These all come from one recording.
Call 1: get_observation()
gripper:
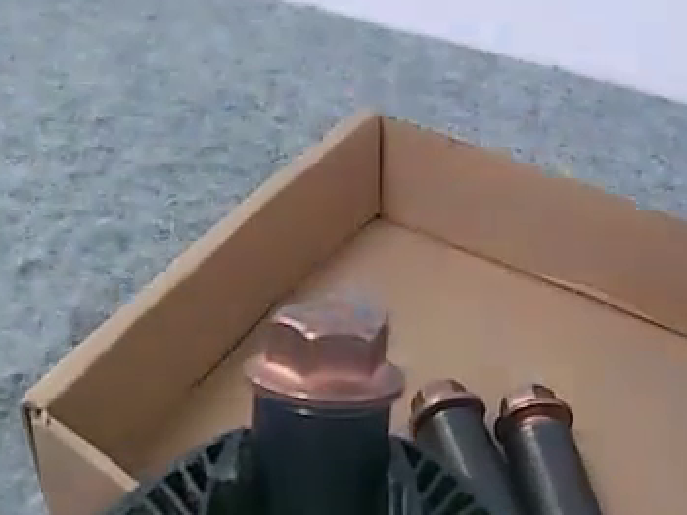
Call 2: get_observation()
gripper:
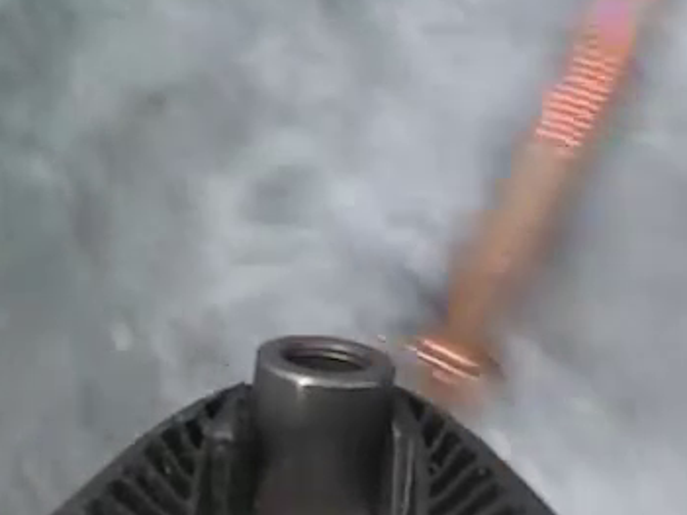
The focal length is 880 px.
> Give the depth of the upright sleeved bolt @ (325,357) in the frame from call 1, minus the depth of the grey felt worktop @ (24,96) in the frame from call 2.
-1.6 inches
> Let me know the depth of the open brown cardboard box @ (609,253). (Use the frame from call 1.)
Roughly 10.4 inches
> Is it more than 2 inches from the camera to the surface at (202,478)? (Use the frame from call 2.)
Yes
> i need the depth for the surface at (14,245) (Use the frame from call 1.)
Roughly 11.2 inches
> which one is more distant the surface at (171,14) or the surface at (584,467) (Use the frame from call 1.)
The surface at (171,14)
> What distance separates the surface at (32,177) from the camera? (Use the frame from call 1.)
Roughly 12.2 inches
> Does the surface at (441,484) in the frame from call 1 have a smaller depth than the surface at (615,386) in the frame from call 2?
Yes
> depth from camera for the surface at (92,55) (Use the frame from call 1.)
Roughly 14.9 inches
